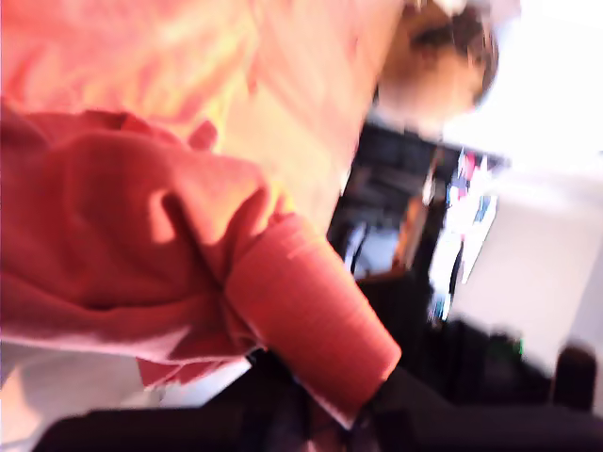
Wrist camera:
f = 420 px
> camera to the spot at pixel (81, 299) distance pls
approx. 9.6 centimeters
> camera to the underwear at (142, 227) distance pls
approx. 9.3 centimeters
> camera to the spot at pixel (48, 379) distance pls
approx. 19.6 centimeters
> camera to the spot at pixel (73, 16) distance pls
approx. 14.9 centimeters
